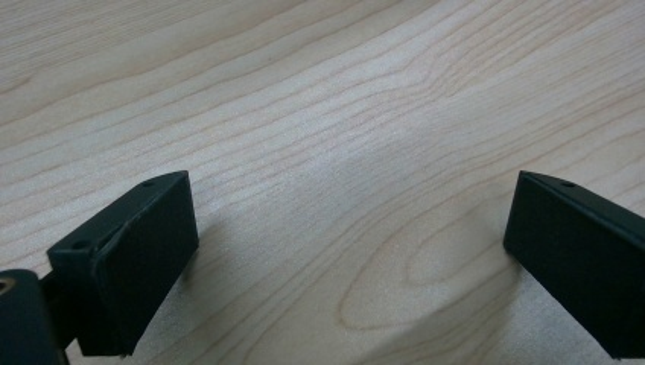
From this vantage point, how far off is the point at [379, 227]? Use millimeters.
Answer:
100 millimeters
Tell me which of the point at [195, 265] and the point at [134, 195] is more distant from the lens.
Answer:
the point at [195, 265]
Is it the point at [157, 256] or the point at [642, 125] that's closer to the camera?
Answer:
the point at [157, 256]
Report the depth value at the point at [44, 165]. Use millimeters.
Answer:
106 millimeters
